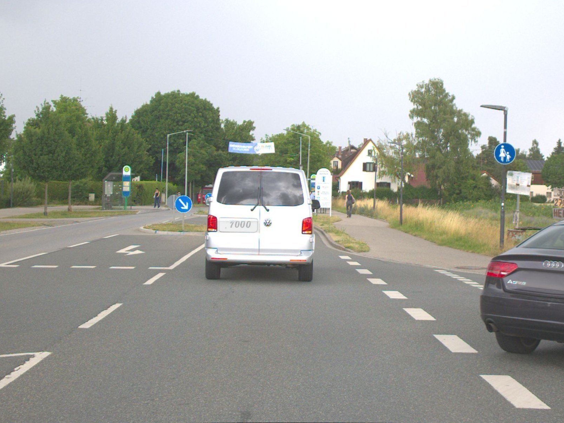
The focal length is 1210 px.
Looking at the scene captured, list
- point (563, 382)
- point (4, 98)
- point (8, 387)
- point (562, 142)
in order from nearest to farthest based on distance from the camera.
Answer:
point (8, 387), point (563, 382), point (562, 142), point (4, 98)

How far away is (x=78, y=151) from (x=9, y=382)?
60.3 meters

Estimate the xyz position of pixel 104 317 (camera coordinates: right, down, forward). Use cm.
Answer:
(-210, 124, 1425)

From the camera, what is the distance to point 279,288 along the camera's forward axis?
62.1 ft

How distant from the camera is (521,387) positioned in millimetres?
9699

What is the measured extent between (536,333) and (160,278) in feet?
36.3

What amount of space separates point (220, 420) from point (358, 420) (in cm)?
93

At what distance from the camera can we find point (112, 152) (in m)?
77.3

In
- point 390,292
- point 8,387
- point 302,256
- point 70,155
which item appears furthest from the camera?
point 70,155

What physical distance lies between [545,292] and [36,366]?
439 centimetres

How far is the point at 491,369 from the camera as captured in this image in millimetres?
10547

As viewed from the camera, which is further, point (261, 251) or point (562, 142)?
point (562, 142)

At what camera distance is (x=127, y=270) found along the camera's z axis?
22273mm

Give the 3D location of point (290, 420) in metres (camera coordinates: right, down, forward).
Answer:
(0.05, 1.37, 8.00)

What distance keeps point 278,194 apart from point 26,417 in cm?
1210

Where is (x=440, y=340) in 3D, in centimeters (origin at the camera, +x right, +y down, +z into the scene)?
(166, 133, 1259)

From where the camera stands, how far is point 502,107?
33.0m

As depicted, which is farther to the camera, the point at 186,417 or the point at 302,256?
the point at 302,256

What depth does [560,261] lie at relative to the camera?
405 inches

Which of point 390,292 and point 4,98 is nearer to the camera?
point 390,292

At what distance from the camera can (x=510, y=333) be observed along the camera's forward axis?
10369 millimetres

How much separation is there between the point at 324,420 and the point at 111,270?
14469 mm

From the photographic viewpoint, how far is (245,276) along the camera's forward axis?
2131 centimetres
